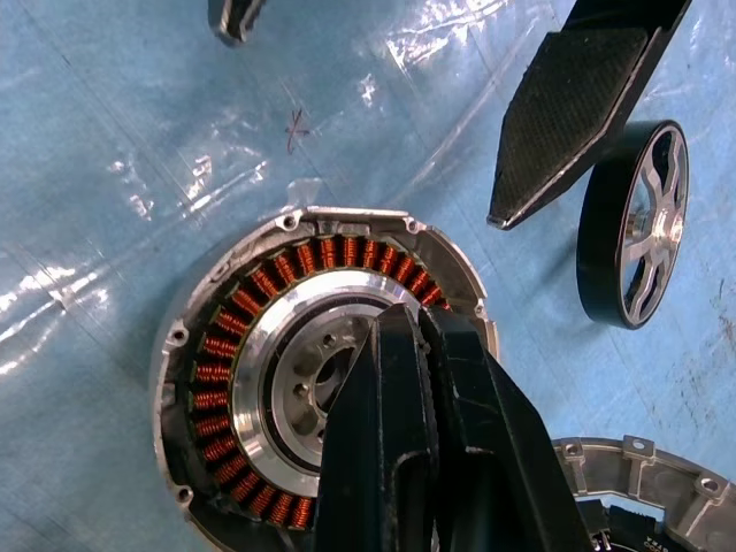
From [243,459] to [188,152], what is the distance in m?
0.078

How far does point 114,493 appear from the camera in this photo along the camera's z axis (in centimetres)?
11.4

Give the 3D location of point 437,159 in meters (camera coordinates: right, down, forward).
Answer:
(0.026, -0.041, 0.154)

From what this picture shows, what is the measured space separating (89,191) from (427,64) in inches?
4.29

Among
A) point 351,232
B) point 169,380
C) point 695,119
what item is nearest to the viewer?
point 169,380

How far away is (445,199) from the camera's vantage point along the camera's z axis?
0.157 m

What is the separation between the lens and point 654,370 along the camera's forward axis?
0.232 meters

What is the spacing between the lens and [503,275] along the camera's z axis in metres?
0.175

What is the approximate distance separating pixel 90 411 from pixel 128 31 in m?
0.094

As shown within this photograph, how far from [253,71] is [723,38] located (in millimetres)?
257

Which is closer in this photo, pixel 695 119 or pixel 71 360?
pixel 71 360

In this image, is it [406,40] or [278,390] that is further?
[406,40]

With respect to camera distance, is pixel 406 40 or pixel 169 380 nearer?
pixel 169 380

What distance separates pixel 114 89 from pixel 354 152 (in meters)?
0.066

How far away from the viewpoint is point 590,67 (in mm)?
102

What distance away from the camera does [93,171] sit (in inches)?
4.29

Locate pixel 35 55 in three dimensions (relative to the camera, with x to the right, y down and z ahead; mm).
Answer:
(-74, -51, 102)

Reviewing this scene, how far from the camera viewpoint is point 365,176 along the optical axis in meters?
0.143

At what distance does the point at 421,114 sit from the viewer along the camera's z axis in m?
0.150

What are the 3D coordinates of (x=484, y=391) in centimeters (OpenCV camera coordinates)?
(1.9, 1.7, 6.8)

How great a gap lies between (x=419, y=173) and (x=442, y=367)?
0.094 m

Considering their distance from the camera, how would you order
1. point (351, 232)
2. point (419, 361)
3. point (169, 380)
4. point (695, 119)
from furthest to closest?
point (695, 119), point (351, 232), point (169, 380), point (419, 361)

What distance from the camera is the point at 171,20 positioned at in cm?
11.4
